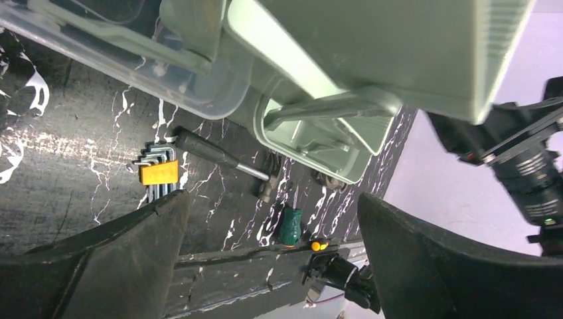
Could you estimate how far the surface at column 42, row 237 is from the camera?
0.217 metres
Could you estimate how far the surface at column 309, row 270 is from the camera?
0.596 metres
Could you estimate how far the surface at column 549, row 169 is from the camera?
0.325 metres
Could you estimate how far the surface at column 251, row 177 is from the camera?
0.375 metres
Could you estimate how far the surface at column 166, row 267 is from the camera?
0.120 metres
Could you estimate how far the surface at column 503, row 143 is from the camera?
0.314 metres
